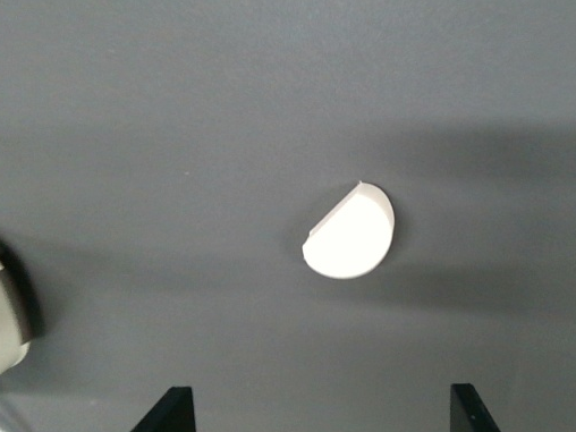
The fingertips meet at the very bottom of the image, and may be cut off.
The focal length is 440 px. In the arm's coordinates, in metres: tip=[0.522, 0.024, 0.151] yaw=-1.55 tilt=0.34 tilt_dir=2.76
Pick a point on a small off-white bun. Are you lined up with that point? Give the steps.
Small off-white bun: pixel (348, 233)
Where the gripper would land: (361, 270)
Error right in the picture ≈ -0.008 m
Error up in the picture ≈ 0.025 m
Picture right, in the arm's axes = (cos(yaw), sin(yaw)) = (cos(-1.55), sin(-1.55)) = (0.021, -1.000)
Picture up, in the arm's axes = (-sin(yaw), cos(yaw)) = (1.000, 0.021)
Move = error right · picture right + error up · picture up = -0.008 · (0.021, -1.000) + 0.025 · (1.000, 0.021) = (0.025, 0.009) m
New position = tip + move = (0.522, 0.024) + (0.025, 0.009) = (0.547, 0.033) m
Distance to move = √(0.025² + 0.009²) = 0.027 m
Lined up (within 0.02 m)? 0.027 ≥ 0.02, so no
